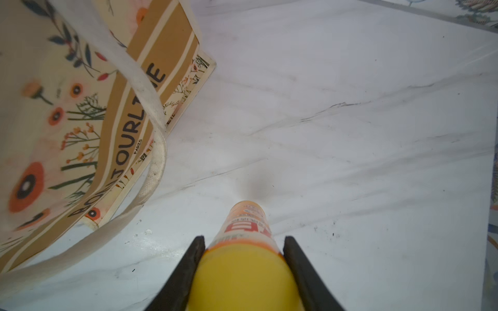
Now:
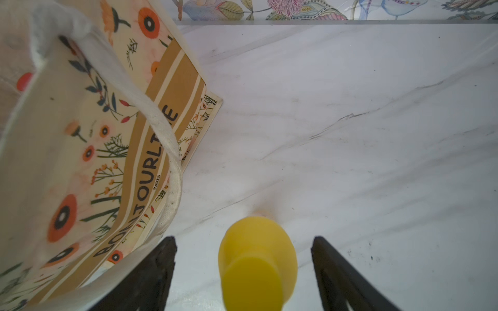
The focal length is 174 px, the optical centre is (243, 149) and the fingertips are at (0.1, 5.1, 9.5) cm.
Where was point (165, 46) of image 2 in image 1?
out of view
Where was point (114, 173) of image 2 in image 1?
[89, 137]
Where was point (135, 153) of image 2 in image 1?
[113, 116]
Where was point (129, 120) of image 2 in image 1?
[107, 78]
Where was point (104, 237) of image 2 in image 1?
[79, 201]
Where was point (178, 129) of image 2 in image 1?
[164, 92]
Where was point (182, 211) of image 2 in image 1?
[165, 177]
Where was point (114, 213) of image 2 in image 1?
[89, 179]
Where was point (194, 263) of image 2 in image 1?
[173, 224]
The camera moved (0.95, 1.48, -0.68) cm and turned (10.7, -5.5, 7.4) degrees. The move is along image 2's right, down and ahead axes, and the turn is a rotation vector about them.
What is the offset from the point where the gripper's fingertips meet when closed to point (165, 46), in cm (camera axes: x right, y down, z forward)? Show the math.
Same point in image 1: out of view, so can't triangulate
Depth ~ 19.9 cm
Right of the camera ~ -8.8 cm
Down from the camera ~ -10.9 cm
Offset = (right, down, depth) - fingertips = (-8.8, -10.9, 19.9) - (0.1, 5.1, 9.5) = (-8.9, -16.0, 10.4) cm
If I closed now, would that point be between the fingertips? no
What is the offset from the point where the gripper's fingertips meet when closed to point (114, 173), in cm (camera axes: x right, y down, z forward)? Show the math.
Same point in image 1: (89, 137)
Lens distortion: small, but non-square pixels can throw off triangulation
Depth ~ 16.5 cm
Right of the camera = (x - centre x) * depth / focal length = (114 - 243) * 16.5 / 174 = -12.2 cm
Down from the camera = (y - centre y) * depth / focal length = (173 - 149) * 16.5 / 174 = 2.3 cm
Offset = (right, down, depth) - fingertips = (-12.2, 2.3, 16.5) - (0.1, 5.1, 9.5) = (-12.3, -2.8, 7.0) cm
If I closed now, would that point be between the fingertips? no
